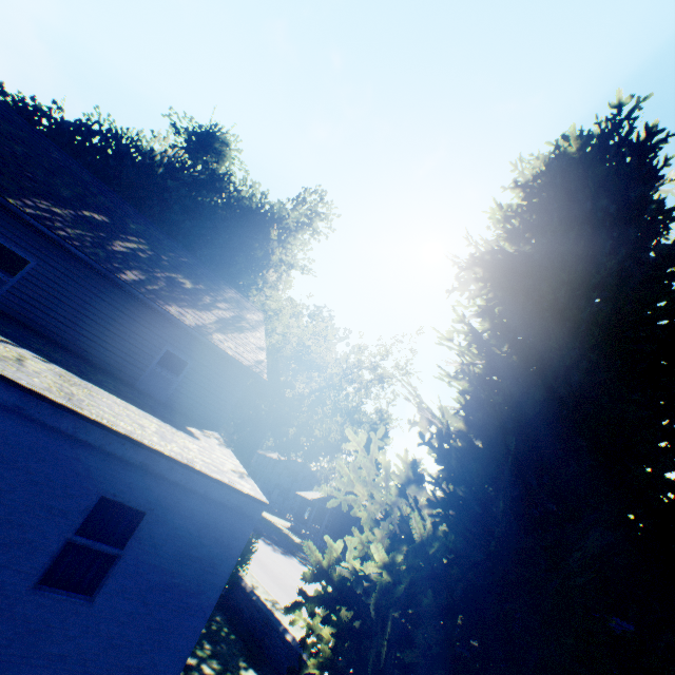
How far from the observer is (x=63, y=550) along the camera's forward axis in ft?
18.3

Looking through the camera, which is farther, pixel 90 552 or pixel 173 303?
pixel 173 303

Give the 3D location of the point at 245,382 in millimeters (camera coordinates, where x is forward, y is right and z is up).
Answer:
(12695, -3471, -1686)

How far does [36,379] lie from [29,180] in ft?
27.8

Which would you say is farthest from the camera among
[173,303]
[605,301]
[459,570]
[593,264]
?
[173,303]

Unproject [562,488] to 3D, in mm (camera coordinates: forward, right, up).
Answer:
(5465, 3646, -2451)

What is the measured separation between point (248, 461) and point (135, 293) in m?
13.0

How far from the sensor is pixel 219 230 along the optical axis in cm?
2345

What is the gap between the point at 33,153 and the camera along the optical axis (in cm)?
1199

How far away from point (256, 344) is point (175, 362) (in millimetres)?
5085

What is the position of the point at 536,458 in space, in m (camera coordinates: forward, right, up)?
(5.94, 3.50, -2.12)

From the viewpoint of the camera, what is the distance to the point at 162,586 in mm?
6160

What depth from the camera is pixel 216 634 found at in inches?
355

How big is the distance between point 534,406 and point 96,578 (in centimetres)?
783

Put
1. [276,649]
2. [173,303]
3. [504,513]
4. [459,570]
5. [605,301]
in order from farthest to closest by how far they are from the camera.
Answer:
[173,303]
[276,649]
[605,301]
[504,513]
[459,570]

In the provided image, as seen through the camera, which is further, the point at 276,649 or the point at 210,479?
the point at 276,649

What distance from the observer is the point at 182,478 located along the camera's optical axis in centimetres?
649

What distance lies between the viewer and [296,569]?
2248cm

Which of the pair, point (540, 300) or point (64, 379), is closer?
point (540, 300)

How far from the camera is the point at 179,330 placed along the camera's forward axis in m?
11.5

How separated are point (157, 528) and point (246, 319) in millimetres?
10983

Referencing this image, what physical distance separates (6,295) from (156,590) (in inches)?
330

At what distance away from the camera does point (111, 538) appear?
19.7 ft
